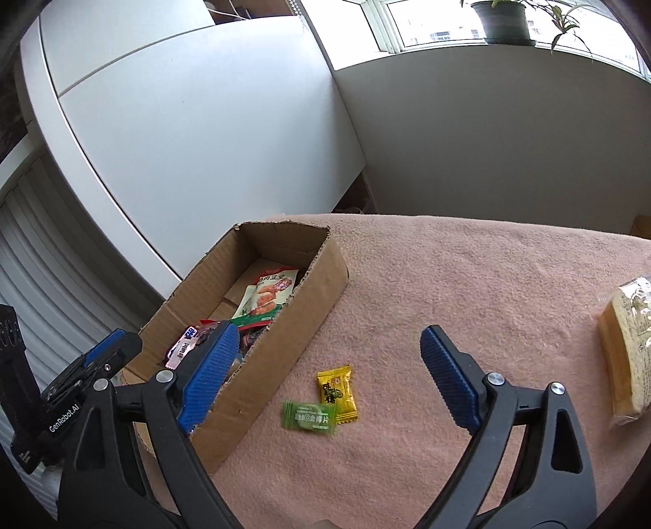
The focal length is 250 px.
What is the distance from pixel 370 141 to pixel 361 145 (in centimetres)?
3.2

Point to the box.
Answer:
(293, 326)

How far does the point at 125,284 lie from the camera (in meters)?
0.345

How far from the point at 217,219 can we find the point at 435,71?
1.932 feet

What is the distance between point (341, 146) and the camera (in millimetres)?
634

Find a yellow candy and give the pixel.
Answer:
(338,391)

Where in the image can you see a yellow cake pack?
(627, 354)

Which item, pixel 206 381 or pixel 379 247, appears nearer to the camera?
pixel 206 381

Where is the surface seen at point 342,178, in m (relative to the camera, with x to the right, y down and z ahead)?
(0.042, -0.214, 0.655)

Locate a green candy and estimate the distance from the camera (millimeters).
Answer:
(309, 415), 161 millimeters

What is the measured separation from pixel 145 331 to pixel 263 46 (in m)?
0.555

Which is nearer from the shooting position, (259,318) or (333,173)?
(259,318)

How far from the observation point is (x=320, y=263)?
0.207 meters

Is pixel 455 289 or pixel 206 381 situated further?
pixel 455 289

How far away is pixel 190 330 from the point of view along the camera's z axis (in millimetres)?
255

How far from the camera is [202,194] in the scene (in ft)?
1.134

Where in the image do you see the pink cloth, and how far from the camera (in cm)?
(468,284), 19.8 cm

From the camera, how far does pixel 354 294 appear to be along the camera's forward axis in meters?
0.245

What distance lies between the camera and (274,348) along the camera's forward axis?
0.583ft

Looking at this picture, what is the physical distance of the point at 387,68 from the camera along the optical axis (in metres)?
0.491

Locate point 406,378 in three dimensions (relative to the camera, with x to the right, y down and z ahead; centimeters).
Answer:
(5.9, 9.1, 16.5)

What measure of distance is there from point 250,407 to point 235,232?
0.729 ft
